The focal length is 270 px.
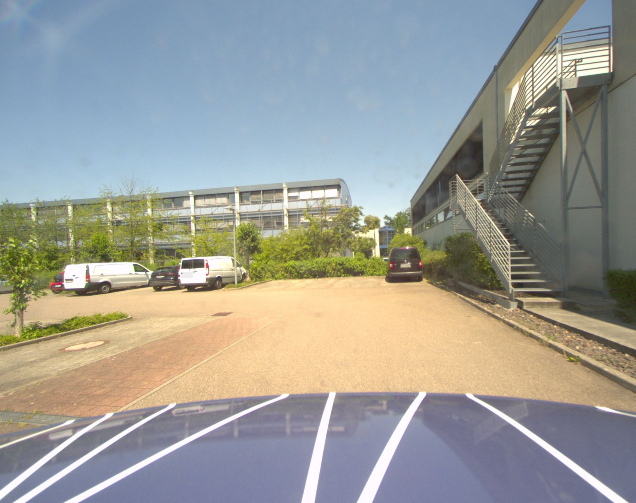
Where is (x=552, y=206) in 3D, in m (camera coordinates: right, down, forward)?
(7.24, -1.37, 7.85)

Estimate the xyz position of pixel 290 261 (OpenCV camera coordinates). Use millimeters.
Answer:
(-1964, 761, 19983)

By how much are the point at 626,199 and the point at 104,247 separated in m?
25.6

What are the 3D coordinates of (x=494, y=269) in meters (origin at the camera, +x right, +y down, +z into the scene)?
(4.79, 0.47, 6.90)

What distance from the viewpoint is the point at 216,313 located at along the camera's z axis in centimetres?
922

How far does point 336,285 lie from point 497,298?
8.83m

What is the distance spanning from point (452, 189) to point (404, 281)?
20.0 ft

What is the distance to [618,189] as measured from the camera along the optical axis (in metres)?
5.61

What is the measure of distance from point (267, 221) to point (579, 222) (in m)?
34.7

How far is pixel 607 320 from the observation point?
4.97 metres

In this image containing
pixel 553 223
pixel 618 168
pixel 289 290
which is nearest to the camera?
pixel 618 168

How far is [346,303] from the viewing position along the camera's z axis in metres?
9.51

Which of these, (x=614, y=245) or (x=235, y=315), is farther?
(x=235, y=315)

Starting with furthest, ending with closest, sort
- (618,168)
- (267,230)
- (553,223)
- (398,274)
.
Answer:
(267,230) > (398,274) > (553,223) > (618,168)

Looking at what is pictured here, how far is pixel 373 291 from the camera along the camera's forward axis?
39.8 ft

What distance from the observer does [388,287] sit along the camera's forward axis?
43.4 feet

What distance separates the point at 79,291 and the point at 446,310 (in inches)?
756

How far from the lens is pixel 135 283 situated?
1872cm

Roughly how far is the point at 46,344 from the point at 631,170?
43.8ft

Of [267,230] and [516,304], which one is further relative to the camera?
[267,230]

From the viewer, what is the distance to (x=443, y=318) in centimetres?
681

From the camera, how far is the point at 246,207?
3249 cm

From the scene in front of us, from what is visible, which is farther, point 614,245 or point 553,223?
point 553,223
